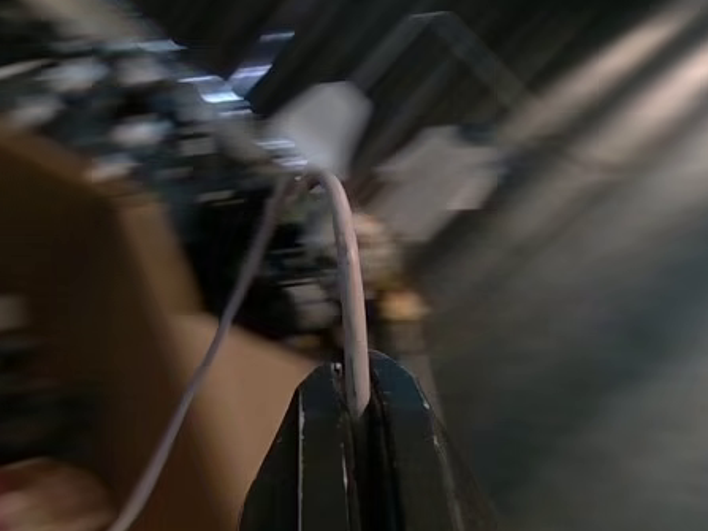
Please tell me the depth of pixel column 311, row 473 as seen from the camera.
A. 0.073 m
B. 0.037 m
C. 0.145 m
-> A
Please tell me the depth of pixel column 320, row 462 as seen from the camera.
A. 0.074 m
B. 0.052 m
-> A
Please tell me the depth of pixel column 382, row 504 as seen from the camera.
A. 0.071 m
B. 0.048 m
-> A
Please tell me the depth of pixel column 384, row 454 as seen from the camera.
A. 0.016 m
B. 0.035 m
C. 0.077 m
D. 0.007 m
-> C
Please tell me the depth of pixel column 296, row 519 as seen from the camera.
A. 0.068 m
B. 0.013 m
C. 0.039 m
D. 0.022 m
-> A
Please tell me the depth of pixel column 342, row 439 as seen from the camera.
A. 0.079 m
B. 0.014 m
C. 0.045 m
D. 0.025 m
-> A
